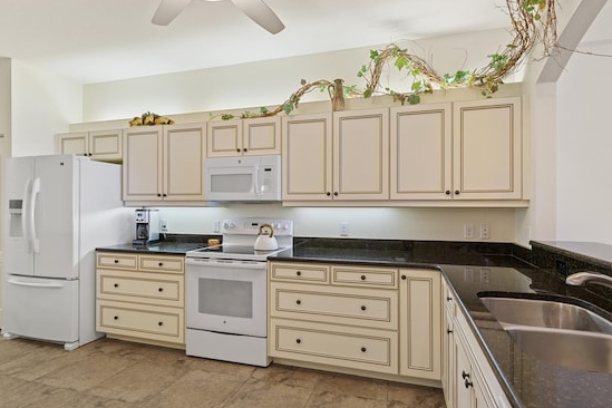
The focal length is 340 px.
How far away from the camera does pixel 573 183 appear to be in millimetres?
2291

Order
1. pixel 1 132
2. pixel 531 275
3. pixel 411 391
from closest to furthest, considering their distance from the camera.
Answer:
pixel 531 275 → pixel 411 391 → pixel 1 132

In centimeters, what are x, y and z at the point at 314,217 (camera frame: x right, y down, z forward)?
(9, 14, 333)

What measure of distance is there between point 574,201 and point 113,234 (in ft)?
13.2

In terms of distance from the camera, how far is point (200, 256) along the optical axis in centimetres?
294

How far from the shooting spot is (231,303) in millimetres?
2847

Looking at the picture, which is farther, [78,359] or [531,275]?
[78,359]

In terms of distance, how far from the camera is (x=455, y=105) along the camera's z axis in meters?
2.64

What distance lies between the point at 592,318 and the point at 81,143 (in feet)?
14.7

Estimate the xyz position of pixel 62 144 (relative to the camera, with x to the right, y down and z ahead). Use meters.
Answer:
(-2.71, -0.66, 3.88)

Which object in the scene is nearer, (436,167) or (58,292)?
(436,167)

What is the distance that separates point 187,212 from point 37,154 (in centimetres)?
176

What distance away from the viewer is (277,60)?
3548 mm

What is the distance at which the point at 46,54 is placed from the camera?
352 cm

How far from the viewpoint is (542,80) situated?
2.27m

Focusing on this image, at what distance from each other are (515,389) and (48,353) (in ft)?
12.4

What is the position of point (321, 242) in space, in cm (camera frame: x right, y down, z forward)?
(15, 37, 330)

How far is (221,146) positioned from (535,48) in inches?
101

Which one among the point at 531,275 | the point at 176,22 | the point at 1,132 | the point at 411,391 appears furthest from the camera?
the point at 1,132

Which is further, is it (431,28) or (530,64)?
(431,28)

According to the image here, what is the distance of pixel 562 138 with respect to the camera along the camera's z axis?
2.30 metres

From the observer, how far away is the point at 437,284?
2341 mm

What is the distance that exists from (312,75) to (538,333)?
2.91 m
